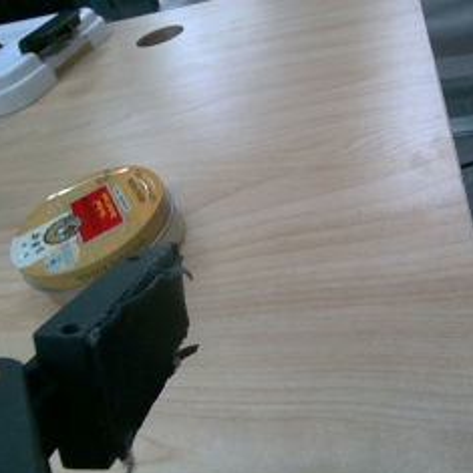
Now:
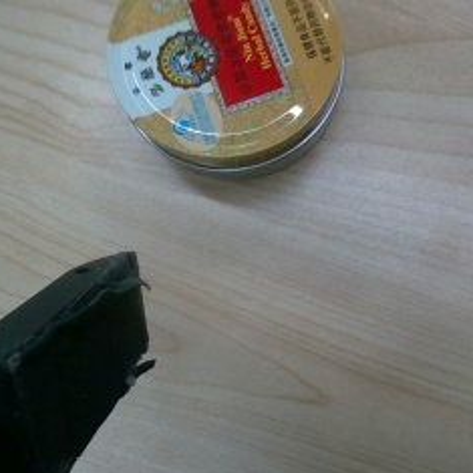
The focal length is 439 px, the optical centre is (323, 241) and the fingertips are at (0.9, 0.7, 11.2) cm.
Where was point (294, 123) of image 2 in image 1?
[128, 236]
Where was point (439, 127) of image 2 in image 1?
[259, 227]
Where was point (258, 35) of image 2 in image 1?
[110, 204]
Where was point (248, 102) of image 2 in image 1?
[99, 236]
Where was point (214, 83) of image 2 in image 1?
[78, 235]
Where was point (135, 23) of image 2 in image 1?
[34, 223]
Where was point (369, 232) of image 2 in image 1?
[229, 304]
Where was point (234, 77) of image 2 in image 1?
[92, 227]
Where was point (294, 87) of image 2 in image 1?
[130, 219]
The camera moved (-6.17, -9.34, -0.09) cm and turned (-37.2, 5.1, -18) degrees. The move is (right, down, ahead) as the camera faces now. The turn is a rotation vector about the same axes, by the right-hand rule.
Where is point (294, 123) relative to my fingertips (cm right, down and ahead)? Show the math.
In image 1: (128, 236)
Lens distortion: small
Without the rotation = (128, 236) rotated by (37.2, -5.1, 18) degrees = (74, -212)
Shift in y = -212 − 123 = -335 px
Pixels from centre = -212 − 241 = -453 px
Depth = (focal length × move down − pixels from centre × move ahead) ÷ shift = (439 × (-9.34) − (-453) × (-0.09)) ÷ (-335) = (-4100.26 − 40.77) ÷ (-335) = -4141.03 ÷ (-335) = 12.4 cm
Right of the camera = (x − centre x) × depth ÷ focal length = (294 − 323) × 12.4 ÷ 439 = -0.8 cm
Down from the camera = (y − centre y) × depth ÷ focal length = (123 − 241) × 12.4 ÷ 439 = -3.3 cm
Offset = (right, down, depth) − fingertips = (-0.8, -3.3, 12.4) − (0.9, 0.7, 11.2) = (-1.7, -4.0, 1.2) cm
Between the fingers? no
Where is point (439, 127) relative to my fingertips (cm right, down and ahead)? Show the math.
In image 1: (259, 227)
Lens distortion: small
Without the rotation = (259, 227) rotated by (37.2, -5.1, 18) degrees = (257, -150)
Shift in y = -150 − 127 = -277 px
Pixels from centre = -150 − 241 = -391 px
Depth = (focal length × move down − pixels from centre × move ahead) ÷ shift = (439 × (-9.34) − (-391) × (-0.09)) ÷ (-277) = (-4100.26 − 35.19) ÷ (-277) = -4135.45 ÷ (-277) = 14.9 cm
Right of the camera = (x − centre x) × depth ÷ focal length = (439 − 323) × 14.9 ÷ 439 = 3.9 cm
Down from the camera = (y − centre y) × depth ÷ focal length = (127 − 241) × 14.9 ÷ 439 = -3.9 cm
Offset = (right, down, depth) − fingertips = (3.9, -3.9, 14.9) − (0.9, 0.7, 11.2) = (3.0, -4.6, 3.7) cm
Between the fingers? no
